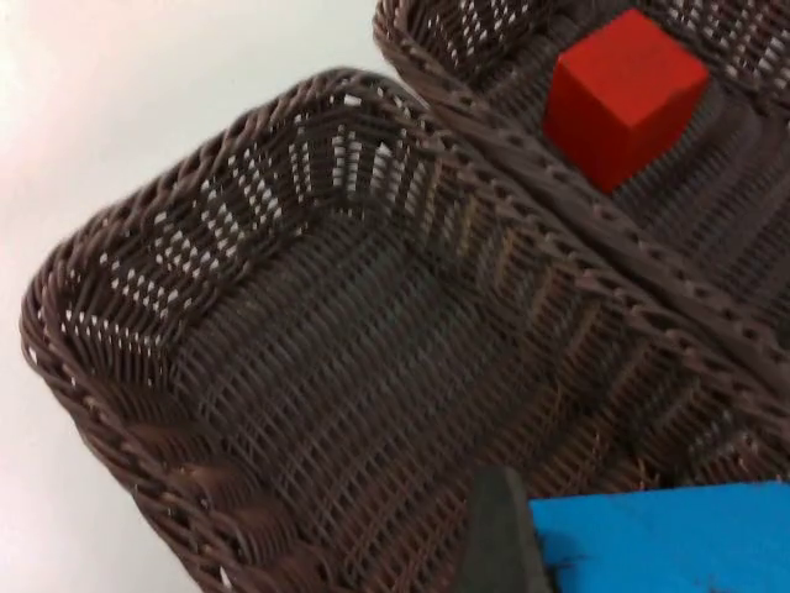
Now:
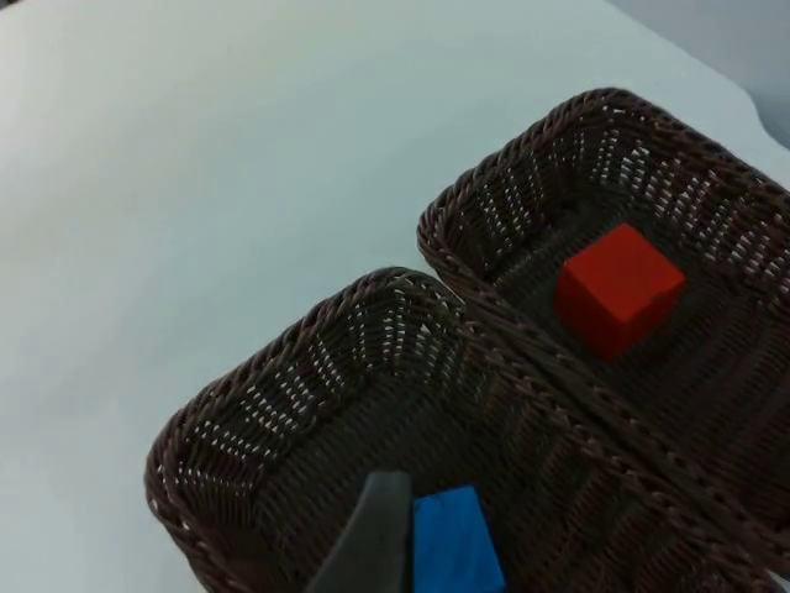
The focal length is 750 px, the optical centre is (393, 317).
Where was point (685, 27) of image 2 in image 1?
out of view
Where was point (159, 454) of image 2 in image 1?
[38, 291]
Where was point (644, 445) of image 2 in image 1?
[659, 272]
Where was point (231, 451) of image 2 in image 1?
[139, 297]
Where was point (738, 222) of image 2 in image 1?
[770, 19]
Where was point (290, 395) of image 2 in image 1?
[214, 231]
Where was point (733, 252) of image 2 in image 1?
[762, 61]
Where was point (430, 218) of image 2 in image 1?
[389, 4]
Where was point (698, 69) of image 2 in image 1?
out of view
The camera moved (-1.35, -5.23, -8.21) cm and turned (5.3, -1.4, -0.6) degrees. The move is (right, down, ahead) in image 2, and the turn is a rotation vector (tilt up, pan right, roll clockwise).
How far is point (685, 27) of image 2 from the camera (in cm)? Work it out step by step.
Match in image 1: out of view, so can't triangulate
Estimated depth ≈ 60.4 cm
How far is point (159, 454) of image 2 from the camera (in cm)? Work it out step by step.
Match in image 1: (38, 291)
Lens distortion: small
Without the rotation = (38, 291) rotated by (-5.3, 1.4, 0.6) degrees = (60, 357)
Disparity in x = 60 − 159 = -99 px
Pixels from centre = 60 − 393 = -333 px
Depth = (focal length × move right − pixels from centre × move ahead) / disparity = (750 × (-1.35) − (-333) × (-8.21)) / (-99) = (-1012.5 − 2733.93) / (-99) = -3746.43 / (-99) = 37.8 cm
